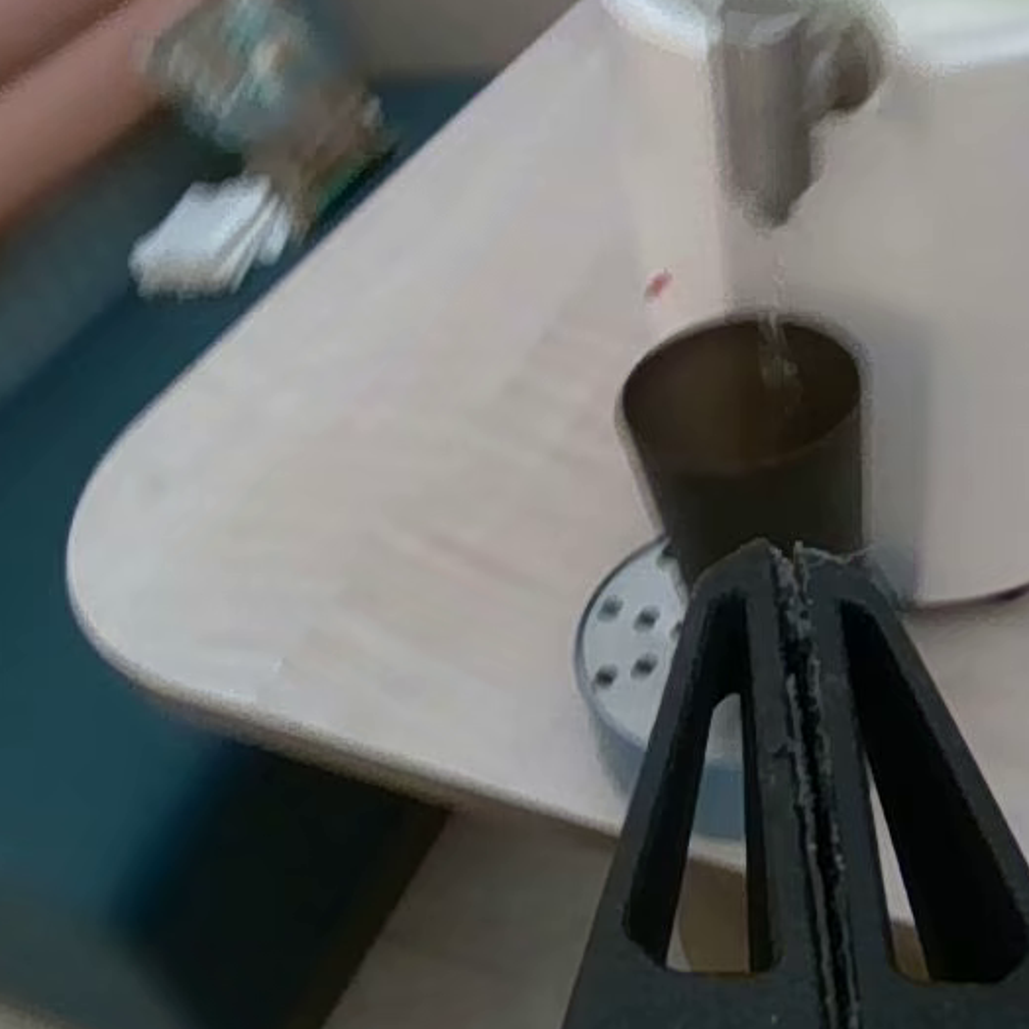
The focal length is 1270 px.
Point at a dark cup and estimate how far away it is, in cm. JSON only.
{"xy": [735, 409], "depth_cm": 42.2}
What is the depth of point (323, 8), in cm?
163.2
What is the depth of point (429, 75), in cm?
167.7
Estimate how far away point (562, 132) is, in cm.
85.2
